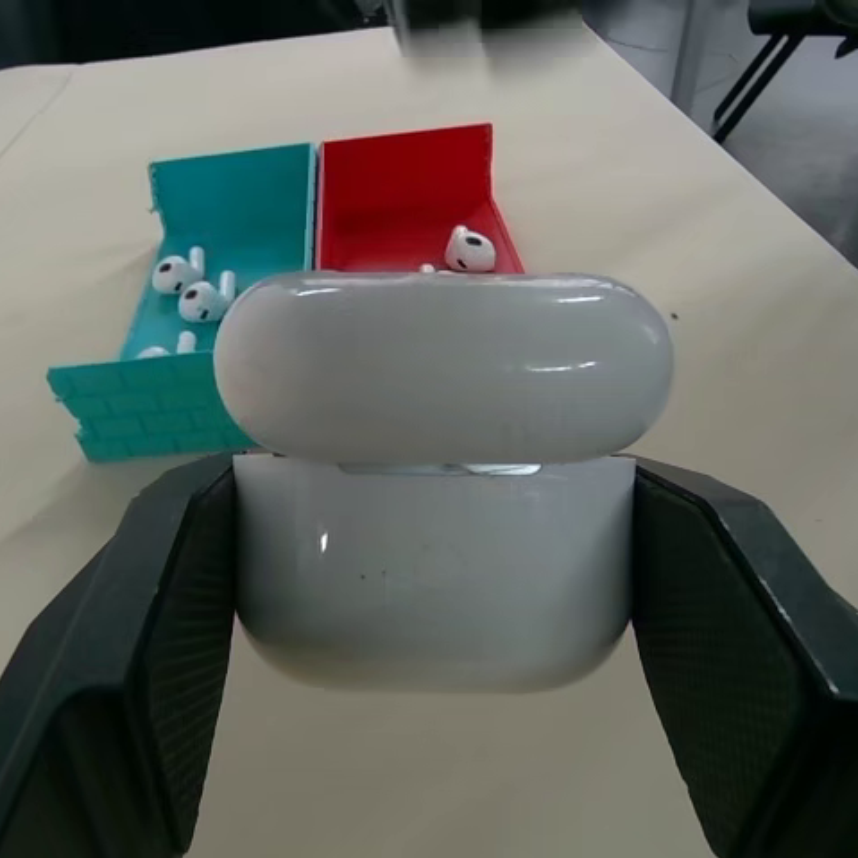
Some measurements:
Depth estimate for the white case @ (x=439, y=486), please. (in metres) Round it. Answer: 0.08 metres
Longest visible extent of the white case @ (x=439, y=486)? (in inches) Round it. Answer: 2 inches
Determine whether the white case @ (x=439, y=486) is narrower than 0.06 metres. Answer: yes
